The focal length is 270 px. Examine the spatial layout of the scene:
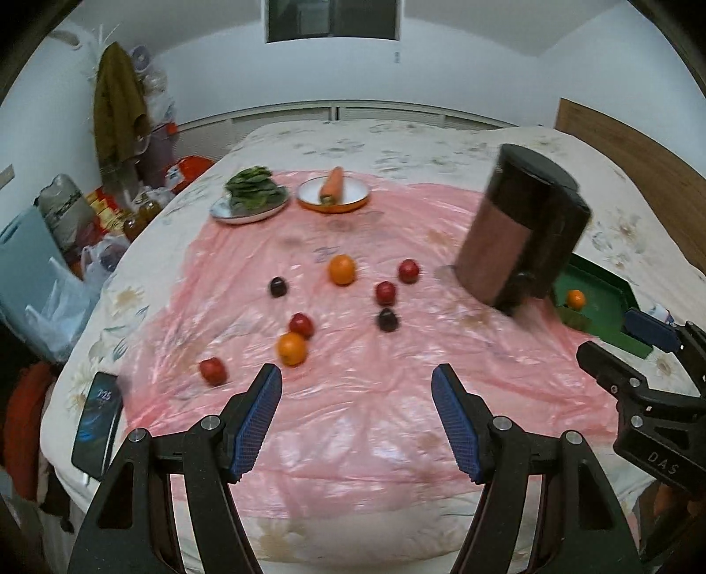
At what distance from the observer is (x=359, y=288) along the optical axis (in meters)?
0.398

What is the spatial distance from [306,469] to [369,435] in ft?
0.227

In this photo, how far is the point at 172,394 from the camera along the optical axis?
25.5cm

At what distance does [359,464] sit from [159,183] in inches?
83.24

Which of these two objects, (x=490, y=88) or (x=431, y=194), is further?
(x=490, y=88)

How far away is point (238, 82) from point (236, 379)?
2.084 metres

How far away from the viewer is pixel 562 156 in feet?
2.455

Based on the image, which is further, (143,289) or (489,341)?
(143,289)

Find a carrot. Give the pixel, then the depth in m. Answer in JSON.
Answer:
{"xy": [333, 191], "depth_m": 0.541}

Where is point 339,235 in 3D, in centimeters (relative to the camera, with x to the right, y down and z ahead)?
(-2.8, -11.3, 48.5)

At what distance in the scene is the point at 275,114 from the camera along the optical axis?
5.273 feet

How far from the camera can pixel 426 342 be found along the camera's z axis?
0.324m

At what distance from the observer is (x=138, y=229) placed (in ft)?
3.633

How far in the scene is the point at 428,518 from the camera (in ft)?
0.584

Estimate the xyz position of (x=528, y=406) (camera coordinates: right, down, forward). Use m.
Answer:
(0.204, 0.128, 0.251)

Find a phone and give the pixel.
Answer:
[95, 424]

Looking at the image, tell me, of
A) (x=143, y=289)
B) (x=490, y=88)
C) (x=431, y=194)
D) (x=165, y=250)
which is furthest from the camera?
(x=490, y=88)

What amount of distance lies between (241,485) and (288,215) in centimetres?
49.5

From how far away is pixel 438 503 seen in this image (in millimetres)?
188

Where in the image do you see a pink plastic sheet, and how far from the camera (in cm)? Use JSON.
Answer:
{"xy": [353, 397], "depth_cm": 27.3}
